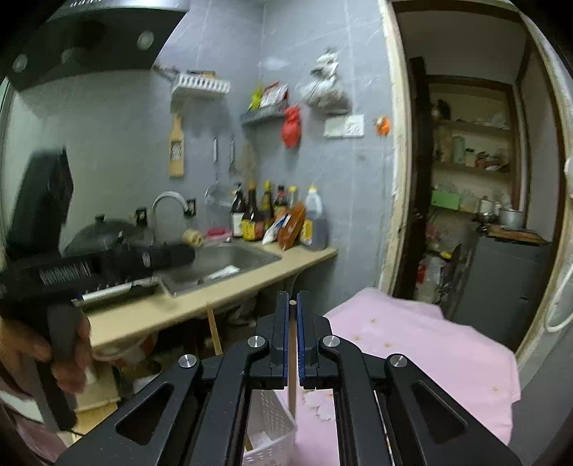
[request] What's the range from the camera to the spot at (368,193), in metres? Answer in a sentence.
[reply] Measured from the camera, the spot at (368,193) is 0.765 metres away.
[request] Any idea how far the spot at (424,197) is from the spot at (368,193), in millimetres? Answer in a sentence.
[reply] distance from the spot at (424,197) to the spot at (368,193) is roughly 934 millimetres
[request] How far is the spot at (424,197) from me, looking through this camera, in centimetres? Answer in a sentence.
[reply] The range from the camera to the spot at (424,197) is 136.6 centimetres.
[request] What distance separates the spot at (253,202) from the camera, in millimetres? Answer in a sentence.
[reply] The spot at (253,202) is at a depth of 948 millimetres.
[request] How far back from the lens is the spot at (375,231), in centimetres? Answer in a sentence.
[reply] Looking through the camera, the spot at (375,231) is about 77.9 centimetres away.
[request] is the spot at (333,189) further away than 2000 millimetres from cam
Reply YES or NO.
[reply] NO
